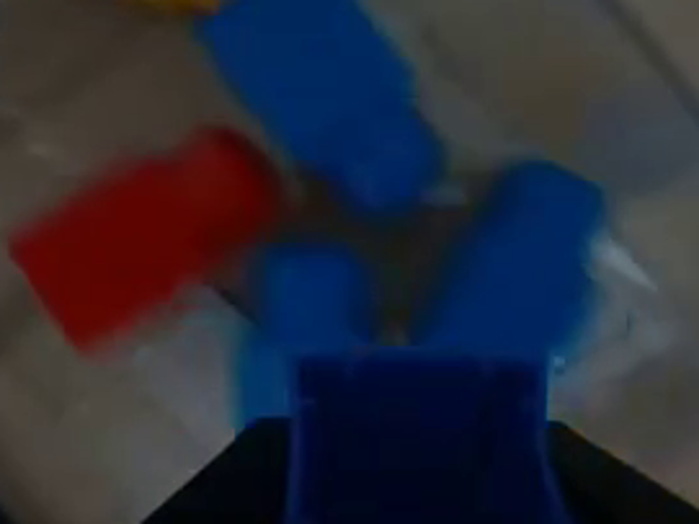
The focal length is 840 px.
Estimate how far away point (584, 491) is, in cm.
8.4
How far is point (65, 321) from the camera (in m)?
0.193
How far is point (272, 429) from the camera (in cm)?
10.3
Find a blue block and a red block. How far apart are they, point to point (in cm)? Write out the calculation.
Blue block: pixel (305, 58), depth ≈ 18.2 cm
Red block: pixel (179, 210), depth ≈ 19.2 cm
Offset in the image plane ≈ 4.3 cm
Depth offset = 19.2 - 18.2 = 1.0 cm
Straight-line distance = √(offset in the image plane² + depth offset²) = √(4.3² + 1.0²) = 4.4 cm
